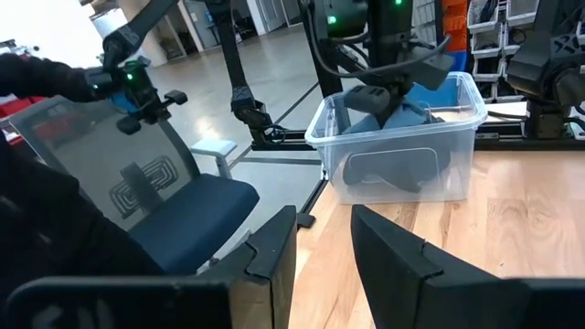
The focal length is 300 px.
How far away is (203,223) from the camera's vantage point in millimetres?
1136

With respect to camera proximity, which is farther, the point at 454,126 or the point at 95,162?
the point at 95,162

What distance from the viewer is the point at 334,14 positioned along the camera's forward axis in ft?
1.200

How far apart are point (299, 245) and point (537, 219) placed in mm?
340

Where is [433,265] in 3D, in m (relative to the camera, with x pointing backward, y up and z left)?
(-0.062, -0.021, -0.030)

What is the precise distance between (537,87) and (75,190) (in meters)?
0.947

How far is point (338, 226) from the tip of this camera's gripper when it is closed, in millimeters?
405

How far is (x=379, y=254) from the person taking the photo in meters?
0.078

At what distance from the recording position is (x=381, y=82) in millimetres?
410

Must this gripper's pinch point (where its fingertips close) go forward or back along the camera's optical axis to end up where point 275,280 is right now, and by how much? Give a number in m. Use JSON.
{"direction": "back", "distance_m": 0.048}

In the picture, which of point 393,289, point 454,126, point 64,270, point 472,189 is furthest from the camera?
point 64,270

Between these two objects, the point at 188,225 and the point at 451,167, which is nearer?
the point at 451,167

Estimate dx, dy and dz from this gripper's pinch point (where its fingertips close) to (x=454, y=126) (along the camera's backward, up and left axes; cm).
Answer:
(-26.3, 6.9, -19.4)

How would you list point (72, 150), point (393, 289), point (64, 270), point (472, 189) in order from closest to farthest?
1. point (393, 289)
2. point (472, 189)
3. point (64, 270)
4. point (72, 150)

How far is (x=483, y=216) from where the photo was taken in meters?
0.423

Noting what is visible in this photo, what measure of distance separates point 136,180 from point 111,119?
279 millimetres

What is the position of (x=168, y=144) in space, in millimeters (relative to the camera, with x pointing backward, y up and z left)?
(-1344, 96, 573)

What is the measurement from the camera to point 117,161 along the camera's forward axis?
124.5cm

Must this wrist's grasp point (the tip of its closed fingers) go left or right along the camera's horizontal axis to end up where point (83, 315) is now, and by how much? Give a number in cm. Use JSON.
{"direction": "left", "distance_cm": 3.6}

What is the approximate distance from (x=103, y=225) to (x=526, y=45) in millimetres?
939

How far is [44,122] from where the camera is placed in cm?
109.4

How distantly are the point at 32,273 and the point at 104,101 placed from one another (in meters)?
0.819

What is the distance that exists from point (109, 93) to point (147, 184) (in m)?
0.769

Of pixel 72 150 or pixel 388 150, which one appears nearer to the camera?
pixel 388 150

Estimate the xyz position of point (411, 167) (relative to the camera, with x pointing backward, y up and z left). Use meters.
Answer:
(-0.443, -0.003, -0.178)

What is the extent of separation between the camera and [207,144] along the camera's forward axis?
4.412 feet

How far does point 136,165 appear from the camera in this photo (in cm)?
128.9
